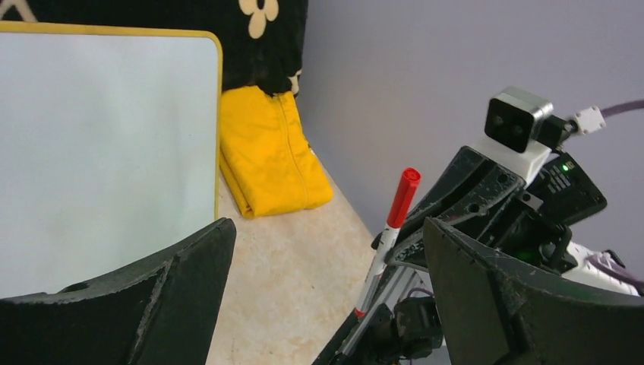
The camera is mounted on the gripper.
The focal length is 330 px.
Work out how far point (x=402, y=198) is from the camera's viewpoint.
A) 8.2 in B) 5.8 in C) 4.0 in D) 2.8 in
A) 8.2 in
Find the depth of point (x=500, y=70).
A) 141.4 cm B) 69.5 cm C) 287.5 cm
B) 69.5 cm
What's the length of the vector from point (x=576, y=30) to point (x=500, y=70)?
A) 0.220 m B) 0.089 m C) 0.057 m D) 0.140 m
D) 0.140 m
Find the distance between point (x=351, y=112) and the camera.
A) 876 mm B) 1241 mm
A) 876 mm
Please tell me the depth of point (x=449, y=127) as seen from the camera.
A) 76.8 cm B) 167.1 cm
A) 76.8 cm
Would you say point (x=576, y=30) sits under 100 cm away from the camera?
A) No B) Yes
B) Yes
